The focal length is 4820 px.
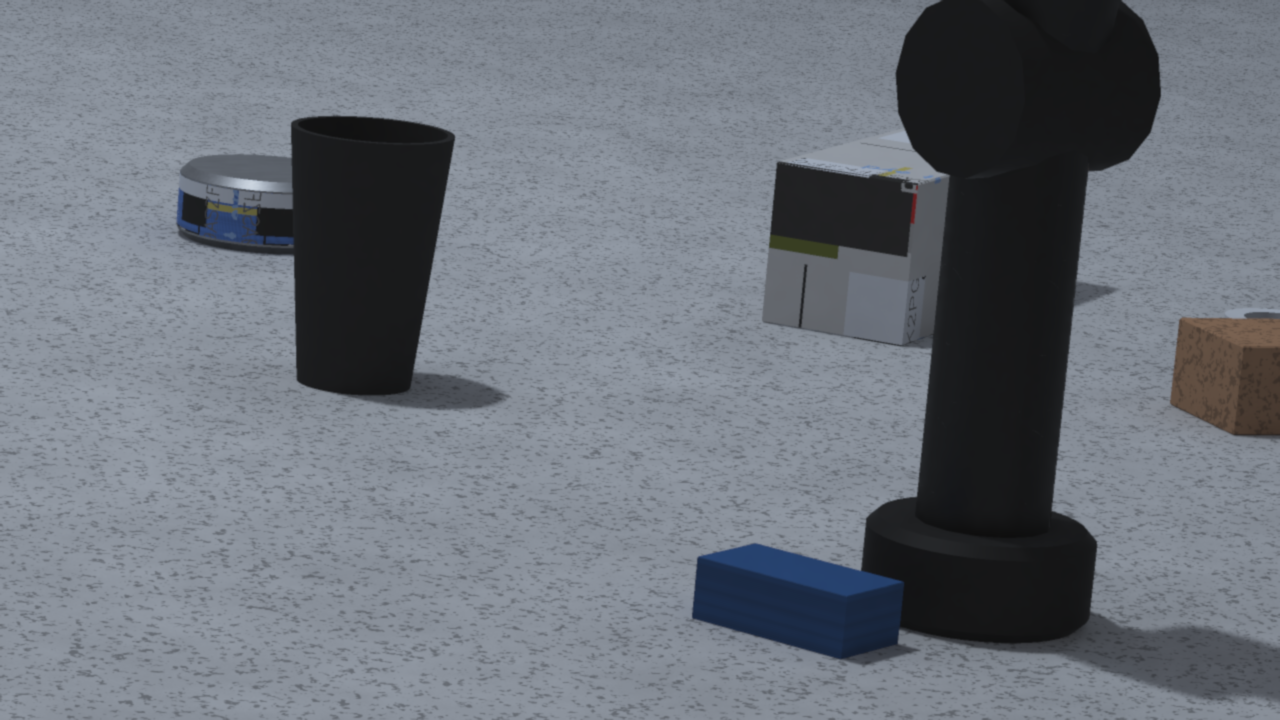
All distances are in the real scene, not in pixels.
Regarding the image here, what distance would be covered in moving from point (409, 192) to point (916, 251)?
0.32 metres

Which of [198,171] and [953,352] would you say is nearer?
[953,352]

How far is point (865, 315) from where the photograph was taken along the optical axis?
7.322 ft

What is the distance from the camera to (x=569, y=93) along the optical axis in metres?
2.92

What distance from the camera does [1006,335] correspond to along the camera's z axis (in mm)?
1697

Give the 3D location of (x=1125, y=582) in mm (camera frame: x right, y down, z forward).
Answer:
(182, 84, 1812)

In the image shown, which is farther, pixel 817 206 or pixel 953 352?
pixel 817 206

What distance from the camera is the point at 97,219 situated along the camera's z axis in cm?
236.6

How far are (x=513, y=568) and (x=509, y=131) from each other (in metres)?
1.02

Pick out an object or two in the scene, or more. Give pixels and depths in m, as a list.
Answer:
- block (798, 600): 1.672 m
- cup (364, 247): 2.000 m

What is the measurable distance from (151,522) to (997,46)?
0.36 meters

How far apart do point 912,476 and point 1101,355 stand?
0.31 m

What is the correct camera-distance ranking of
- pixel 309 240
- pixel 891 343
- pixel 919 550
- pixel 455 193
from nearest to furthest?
pixel 919 550 → pixel 309 240 → pixel 891 343 → pixel 455 193

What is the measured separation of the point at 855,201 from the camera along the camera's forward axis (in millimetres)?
2226

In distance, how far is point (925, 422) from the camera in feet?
5.66

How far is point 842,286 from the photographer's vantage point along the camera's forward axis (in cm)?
223.5

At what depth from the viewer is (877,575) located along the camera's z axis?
1.69 metres

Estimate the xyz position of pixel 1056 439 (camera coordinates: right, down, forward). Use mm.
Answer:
(148, 28, 1719)
